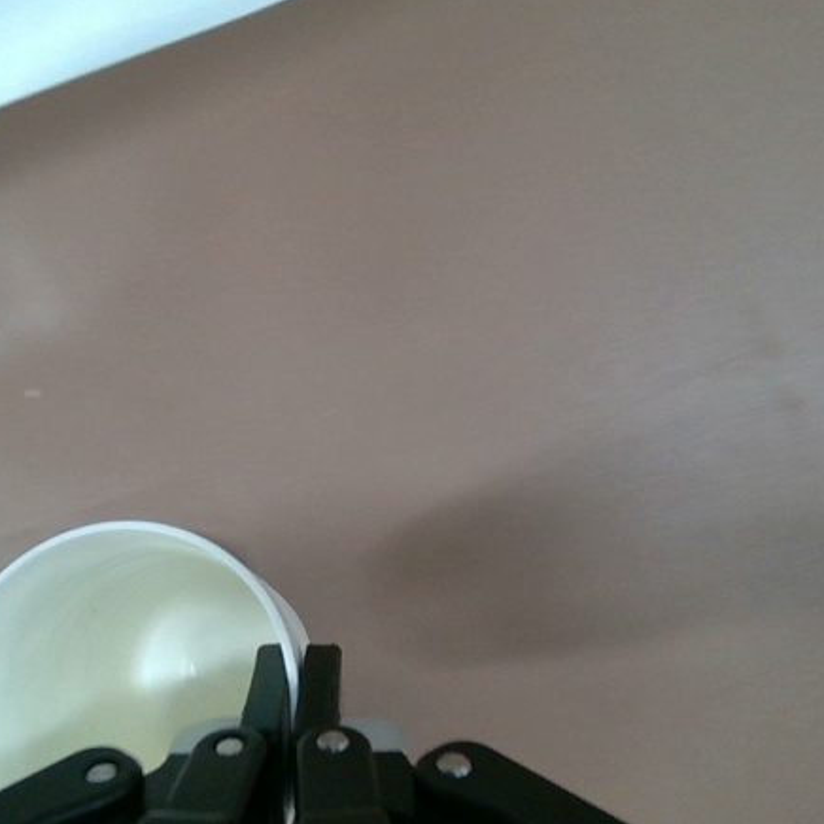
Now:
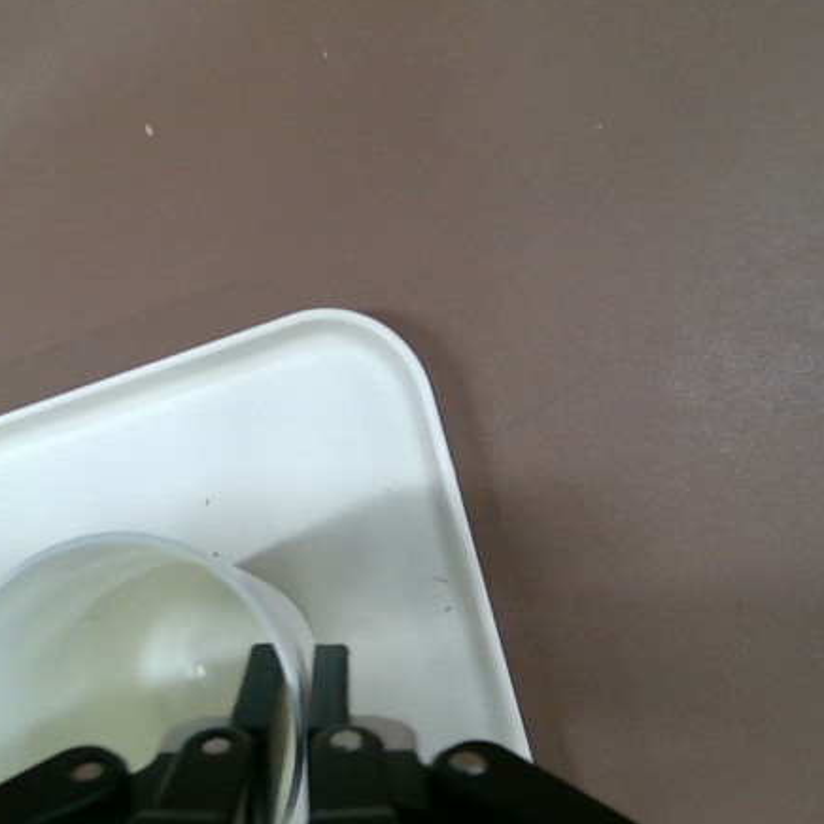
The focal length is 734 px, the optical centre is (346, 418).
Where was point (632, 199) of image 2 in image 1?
[348, 462]
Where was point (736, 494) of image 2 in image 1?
[416, 664]
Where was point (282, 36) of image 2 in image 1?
[120, 332]
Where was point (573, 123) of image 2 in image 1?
[311, 408]
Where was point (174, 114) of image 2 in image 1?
[47, 384]
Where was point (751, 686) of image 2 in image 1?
hidden
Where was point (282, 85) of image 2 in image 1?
[121, 368]
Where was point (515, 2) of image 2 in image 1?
[272, 320]
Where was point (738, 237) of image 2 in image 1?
[413, 491]
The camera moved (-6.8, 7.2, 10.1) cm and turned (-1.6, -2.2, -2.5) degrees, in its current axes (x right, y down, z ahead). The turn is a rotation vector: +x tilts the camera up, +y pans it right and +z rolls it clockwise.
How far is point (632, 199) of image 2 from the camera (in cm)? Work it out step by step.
In image 1: (348, 462)
Lens distortion: small
Without the rotation = (348, 462) rotated by (1.6, 2.2, 2.5) degrees = (375, 442)
Disparity in x = 375 − 632 = -257 px
Pixels from centre = 375 − 346 = 29 px
Depth = (focal length × move right − pixels from centre × move ahead) ÷ disparity = (734 × (-6.8) − 29 × 10.1) ÷ (-257) = (-4991.2 − 292.9) ÷ (-257) = -5284.1 ÷ (-257) = 20.6 cm
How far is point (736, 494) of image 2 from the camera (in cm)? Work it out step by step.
In image 1: (416, 664)
Lens distortion: small
Without the rotation = (416, 664) rotated by (1.6, 2.2, 2.5) degrees = (433, 646)
Disparity in x = 433 − 736 = -303 px
Pixels from centre = 433 − 346 = 87 px
Depth = (focal length × move right − pixels from centre × move ahead) ÷ disparity = (734 × (-6.8) − 87 × 10.1) ÷ (-303) = (-4991.2 − 878.7) ÷ (-303) = -5869.9 ÷ (-303) = 19.4 cm
